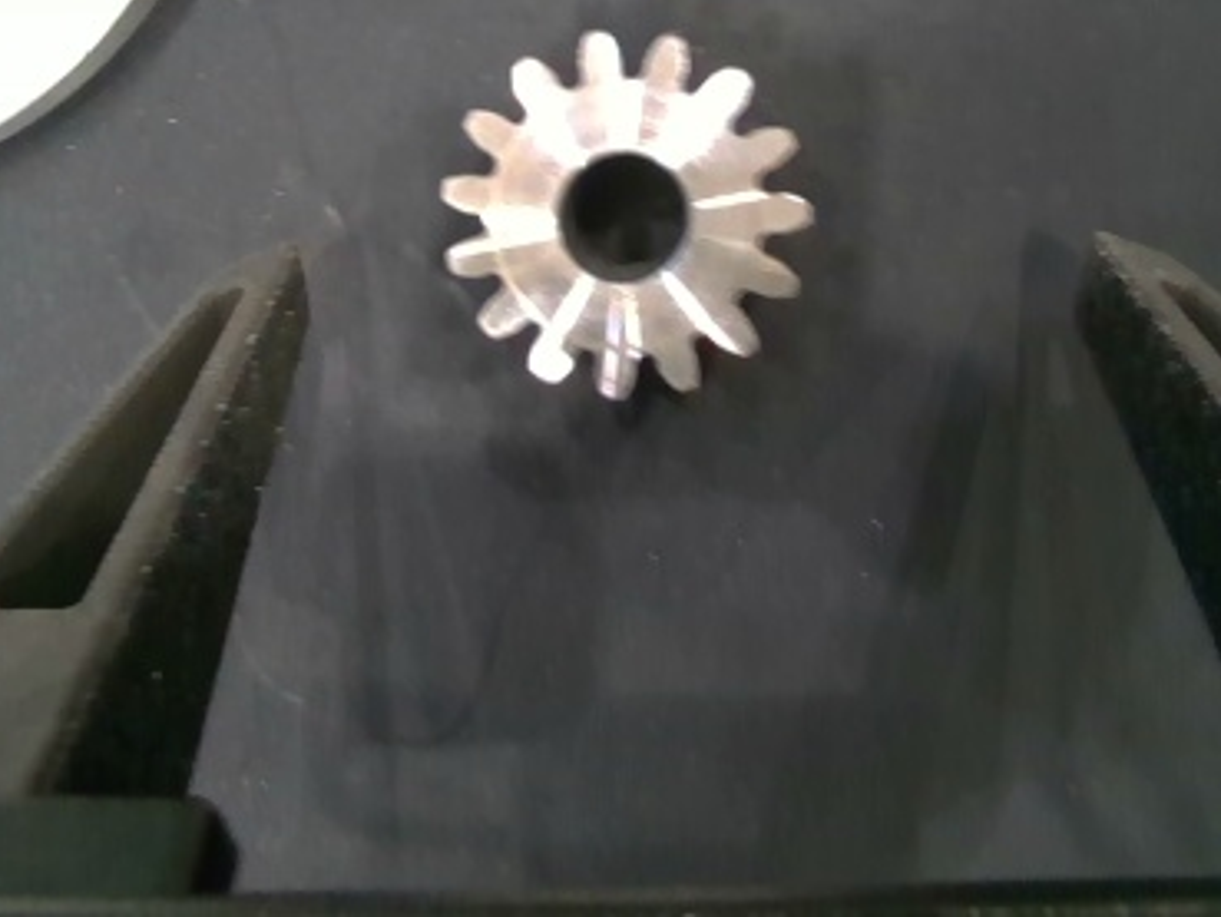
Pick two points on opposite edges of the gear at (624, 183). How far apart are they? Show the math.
Actual span ≈ 3.9 cm
Edge pixels: (612, 39), (641, 362)
Apparent span = √((641 − 612)² + (362 − 39)²) = 324 px
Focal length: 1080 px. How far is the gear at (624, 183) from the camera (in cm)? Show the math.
Depth = focal length × actual span / apparent span = 1080 × 3.9 / 324 = 13.0 cm
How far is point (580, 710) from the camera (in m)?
0.161
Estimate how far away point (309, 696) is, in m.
0.164
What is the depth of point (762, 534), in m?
0.154
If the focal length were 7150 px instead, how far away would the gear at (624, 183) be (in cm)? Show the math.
Depth = focal length × actual span / apparent span = 7150 × 3.9 / 324 = 86.1 cm
